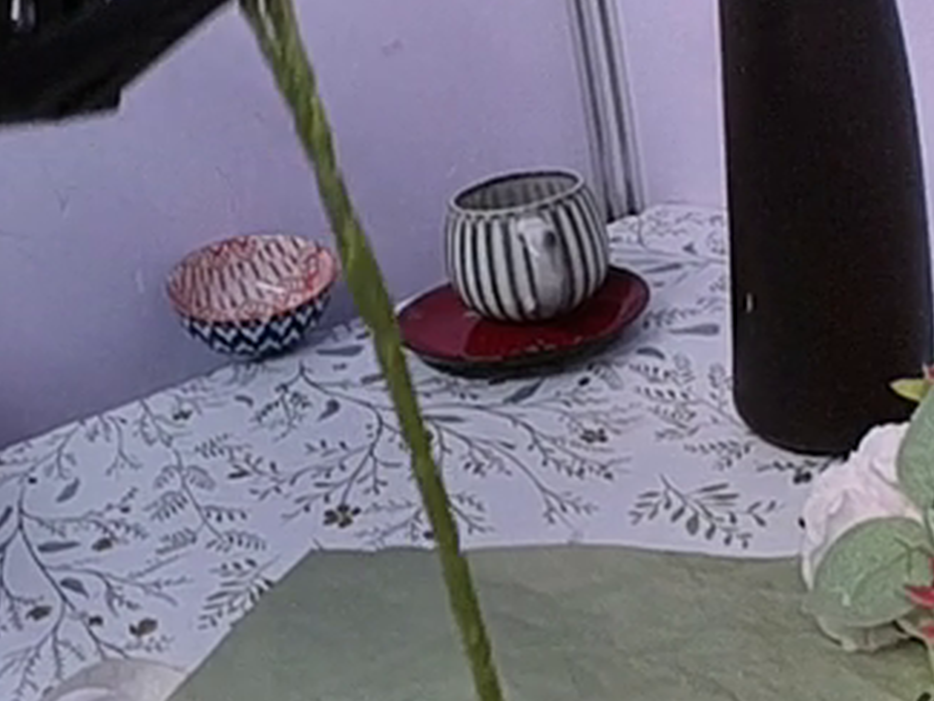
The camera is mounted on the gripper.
Q1. For the small patterned bowl at [251, 297], the stationary target, which direction must the striped cup be moved horizontally in the image?
A1. left

Q2. quick depth q: does the red saucer at [464, 343] need to go farther from the cam or closer to the cam to get to the black vase?
A2. closer

Q3. Toward the red saucer at [464, 343], does the striped cup need to move up or down in the image?
A3. down

Q4. Horizontal direction for moving the red saucer at [464, 343] to the small patterned bowl at [251, 297]? (left/right)
A4. left

